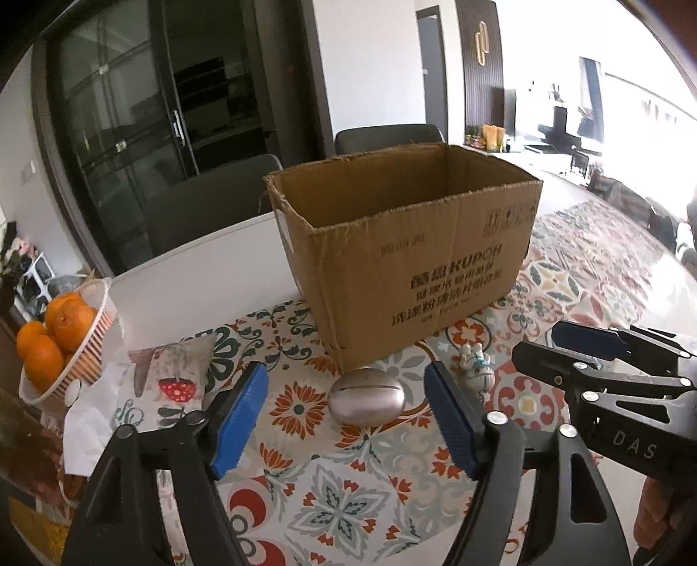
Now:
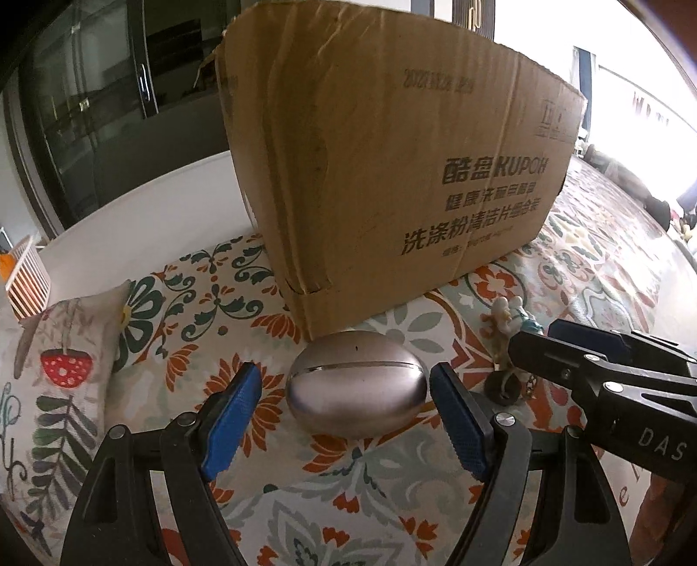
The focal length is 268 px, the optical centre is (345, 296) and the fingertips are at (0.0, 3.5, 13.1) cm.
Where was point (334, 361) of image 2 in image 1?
[354, 385]
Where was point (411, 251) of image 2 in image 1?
[398, 323]
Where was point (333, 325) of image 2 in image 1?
[355, 364]
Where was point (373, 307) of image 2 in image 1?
[380, 354]
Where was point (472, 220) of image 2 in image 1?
[439, 299]
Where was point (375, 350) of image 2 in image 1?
[377, 379]
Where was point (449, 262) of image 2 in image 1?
[428, 324]
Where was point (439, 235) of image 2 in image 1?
[415, 312]
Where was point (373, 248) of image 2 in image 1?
[374, 326]
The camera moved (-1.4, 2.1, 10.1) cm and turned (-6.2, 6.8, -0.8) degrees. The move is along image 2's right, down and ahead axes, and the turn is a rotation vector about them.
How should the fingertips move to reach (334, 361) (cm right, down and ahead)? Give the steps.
Match in image 1: (354, 385)
Lens distortion: too large to triangulate
Estimated depth ≈ 11.2 cm
Right of the camera = (x − centre x) × depth / focal length = (334 − 345) × 11.2 / 268 = -0.5 cm
Down from the camera = (y − centre y) × depth / focal length = (361 − 296) × 11.2 / 268 = 2.7 cm
From the fingertips = (right, down, depth) − fingertips = (-0.5, 2.7, 11.2) − (0.0, 3.5, 13.1) = (-0.5, -0.8, -1.9) cm
Between the fingers? maybe
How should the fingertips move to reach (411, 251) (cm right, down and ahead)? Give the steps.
Match in image 1: (398, 323)
Lens distortion: small
With the camera's turn undone = (398, 323) rotated by (6.2, -6.8, 0.8) degrees = (365, 294)
Disparity in x = 365 − 411 = -46 px
Pixels from centre = 365 − 345 = 20 px
Depth = (focal length × move right − pixels from centre × move ahead) / disparity = (268 × (-1.4) − 20 × 10.1) / (-46) = (-375.2 − 202) / (-46) = -577.2 / (-46) = 12.5 cm
Right of the camera = (x − centre x) × depth / focal length = (411 − 345) × 12.5 / 268 = 3.1 cm
Down from the camera = (y − centre y) × depth / focal length = (251 − 296) × 12.5 / 268 = -2.1 cm
From the fingertips = (right, down, depth) − fingertips = (3.1, -2.1, 12.5) − (0.0, 3.5, 13.1) = (3.1, -5.6, -0.6) cm
Between the fingers? no
